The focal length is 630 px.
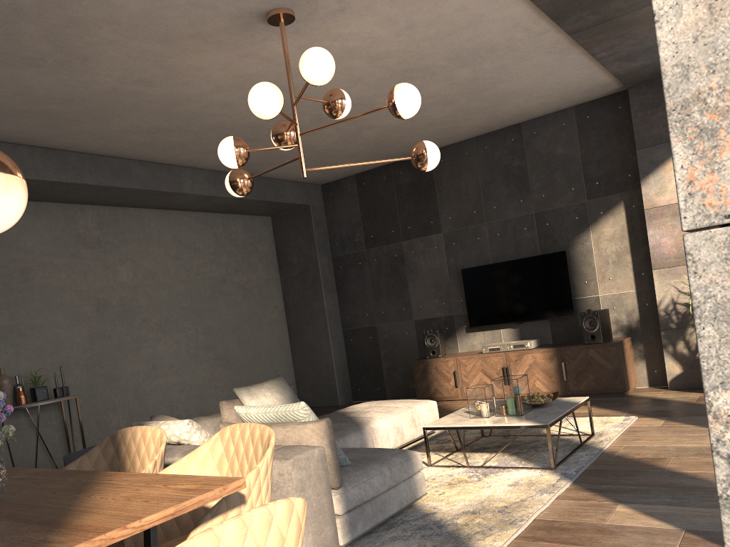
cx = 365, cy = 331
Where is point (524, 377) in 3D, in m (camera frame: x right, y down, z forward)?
(1.13, 0.33, 4.48)

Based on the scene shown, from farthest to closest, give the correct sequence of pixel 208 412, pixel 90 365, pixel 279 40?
1. pixel 208 412
2. pixel 90 365
3. pixel 279 40

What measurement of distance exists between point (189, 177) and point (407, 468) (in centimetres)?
463

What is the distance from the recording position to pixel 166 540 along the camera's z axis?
2.29m

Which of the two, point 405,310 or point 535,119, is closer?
point 535,119

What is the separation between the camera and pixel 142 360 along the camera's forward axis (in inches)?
276

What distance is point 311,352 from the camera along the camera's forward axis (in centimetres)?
876

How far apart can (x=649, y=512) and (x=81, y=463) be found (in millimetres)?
2679

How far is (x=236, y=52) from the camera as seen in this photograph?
4.25 meters

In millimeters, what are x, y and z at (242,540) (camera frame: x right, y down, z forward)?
(-227, 387, 1164)

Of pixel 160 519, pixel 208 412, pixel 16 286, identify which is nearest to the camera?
pixel 160 519

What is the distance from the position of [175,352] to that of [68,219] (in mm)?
1859

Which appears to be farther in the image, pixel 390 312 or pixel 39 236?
pixel 390 312

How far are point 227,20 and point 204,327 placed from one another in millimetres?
4507

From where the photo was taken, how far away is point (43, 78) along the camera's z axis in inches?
166

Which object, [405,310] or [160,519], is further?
[405,310]

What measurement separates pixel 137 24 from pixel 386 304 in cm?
511

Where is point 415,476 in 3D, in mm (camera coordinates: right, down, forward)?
(296, 843, 3658)

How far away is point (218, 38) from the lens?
4.01m

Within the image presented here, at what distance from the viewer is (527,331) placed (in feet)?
23.8

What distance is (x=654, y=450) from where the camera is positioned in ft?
13.7

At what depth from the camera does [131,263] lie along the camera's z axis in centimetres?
701

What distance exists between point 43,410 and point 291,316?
3.64 m
